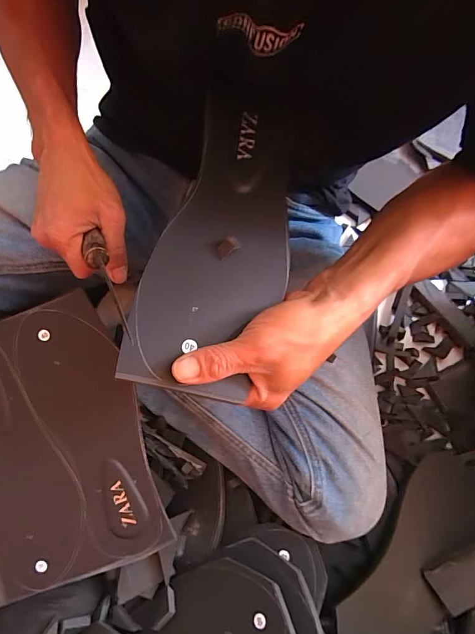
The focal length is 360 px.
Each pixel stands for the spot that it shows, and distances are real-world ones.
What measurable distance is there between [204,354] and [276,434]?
6.87 inches

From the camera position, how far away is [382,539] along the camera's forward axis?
0.409 m

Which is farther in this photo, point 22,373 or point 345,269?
point 22,373

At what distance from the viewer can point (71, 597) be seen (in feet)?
1.095

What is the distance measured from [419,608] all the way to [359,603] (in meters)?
0.062

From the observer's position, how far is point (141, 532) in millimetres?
332

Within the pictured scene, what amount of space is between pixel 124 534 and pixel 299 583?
0.169 m

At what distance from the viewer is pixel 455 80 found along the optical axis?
26.0 cm

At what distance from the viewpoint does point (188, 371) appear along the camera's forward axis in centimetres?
22.6

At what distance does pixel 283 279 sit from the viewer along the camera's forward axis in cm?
27.2

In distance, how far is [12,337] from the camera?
1.041 feet

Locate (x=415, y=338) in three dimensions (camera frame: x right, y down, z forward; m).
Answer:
(0.248, 0.033, 0.547)

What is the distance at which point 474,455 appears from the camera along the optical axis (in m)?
0.487

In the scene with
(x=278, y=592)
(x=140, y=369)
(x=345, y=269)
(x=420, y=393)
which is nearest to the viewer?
(x=140, y=369)

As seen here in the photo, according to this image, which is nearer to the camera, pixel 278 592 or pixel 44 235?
pixel 44 235

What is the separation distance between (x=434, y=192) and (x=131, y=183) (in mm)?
290

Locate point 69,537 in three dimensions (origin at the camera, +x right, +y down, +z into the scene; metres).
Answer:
(-0.166, 0.217, 0.323)

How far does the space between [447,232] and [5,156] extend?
2.049 ft

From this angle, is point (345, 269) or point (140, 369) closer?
point (140, 369)

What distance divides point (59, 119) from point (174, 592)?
453 mm

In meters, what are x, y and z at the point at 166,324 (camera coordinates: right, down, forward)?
(-0.049, 0.006, 0.239)

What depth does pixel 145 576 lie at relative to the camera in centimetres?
34.6

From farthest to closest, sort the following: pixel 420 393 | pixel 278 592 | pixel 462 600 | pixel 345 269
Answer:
pixel 420 393 > pixel 462 600 > pixel 278 592 > pixel 345 269
